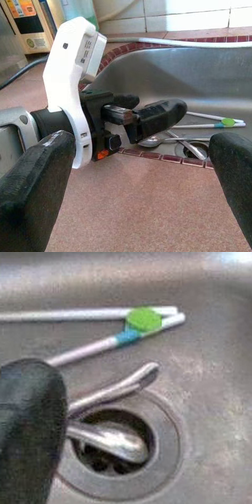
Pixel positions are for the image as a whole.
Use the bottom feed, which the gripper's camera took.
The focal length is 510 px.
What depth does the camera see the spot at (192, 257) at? About 15.7 inches from the camera.
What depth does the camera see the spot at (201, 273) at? About 15.8 inches from the camera.
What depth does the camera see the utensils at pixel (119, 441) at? About 12.1 inches from the camera.
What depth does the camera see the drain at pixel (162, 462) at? About 11.9 inches from the camera.
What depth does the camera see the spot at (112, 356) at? About 13.7 inches from the camera.
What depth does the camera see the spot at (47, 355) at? About 13.3 inches from the camera.
